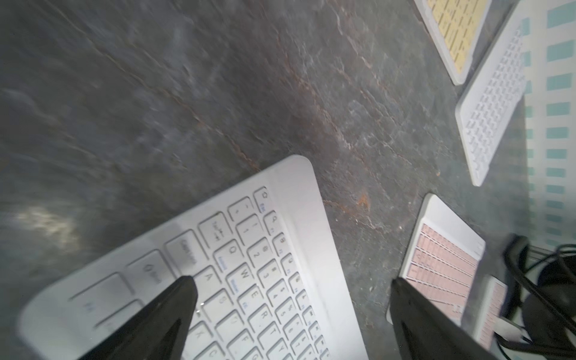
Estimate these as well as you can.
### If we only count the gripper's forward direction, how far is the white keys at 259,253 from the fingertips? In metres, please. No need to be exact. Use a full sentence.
The gripper's remaining advance to be level with the white keys at 259,253 is 0.03 metres.

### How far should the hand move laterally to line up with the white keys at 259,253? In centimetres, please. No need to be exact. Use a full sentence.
Taken left-right from the claw, the white keys at 259,253 is located 2 centimetres to the left.

